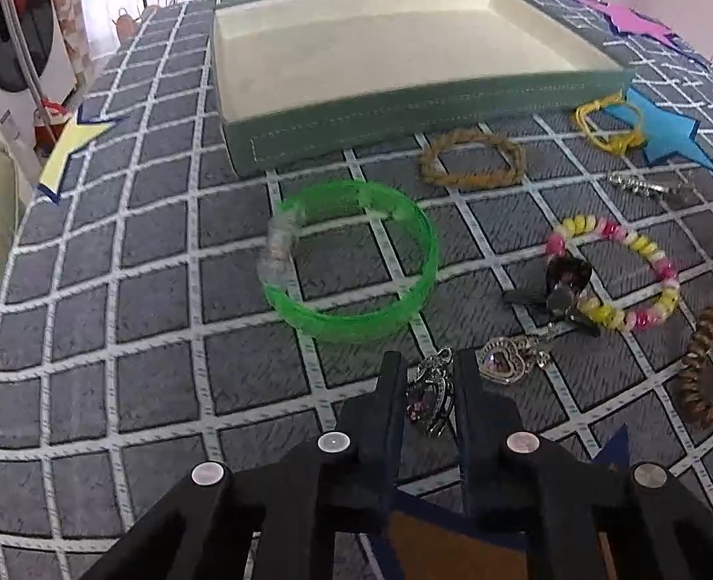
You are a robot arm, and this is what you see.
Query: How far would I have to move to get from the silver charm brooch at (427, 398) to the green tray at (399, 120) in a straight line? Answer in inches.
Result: Approx. 6 inches.
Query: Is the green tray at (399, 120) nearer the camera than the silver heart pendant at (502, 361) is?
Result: No.
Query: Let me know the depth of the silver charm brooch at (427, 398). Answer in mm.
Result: Approx. 140 millimetres.
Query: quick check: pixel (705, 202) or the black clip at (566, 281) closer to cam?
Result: The black clip at (566, 281).
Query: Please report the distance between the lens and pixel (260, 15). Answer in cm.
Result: Approx. 30 centimetres.
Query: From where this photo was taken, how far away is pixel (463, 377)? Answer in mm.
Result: Approx. 102 millimetres.
